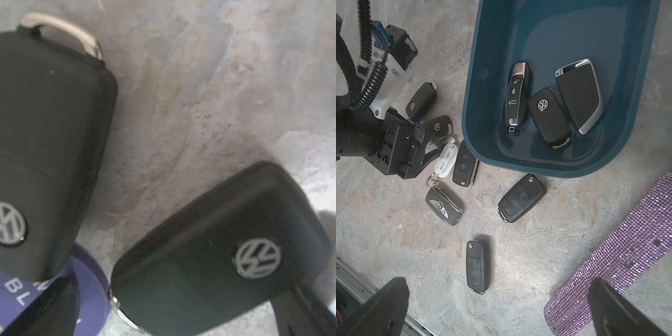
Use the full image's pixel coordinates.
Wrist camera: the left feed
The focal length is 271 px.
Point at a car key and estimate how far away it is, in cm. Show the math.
Pixel: (220, 255)
Edge pixels: (121, 311), (310, 206)
Apparent span = √((310 − 121)² + (311 − 206)²) = 216 px
Physical span ≈ 6.2 cm
Distance = focal length × physical span ÷ apparent span = 271 × 6.2 ÷ 216 = 7.8 cm
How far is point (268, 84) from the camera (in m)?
0.073
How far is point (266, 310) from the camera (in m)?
0.096
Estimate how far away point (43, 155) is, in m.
0.065
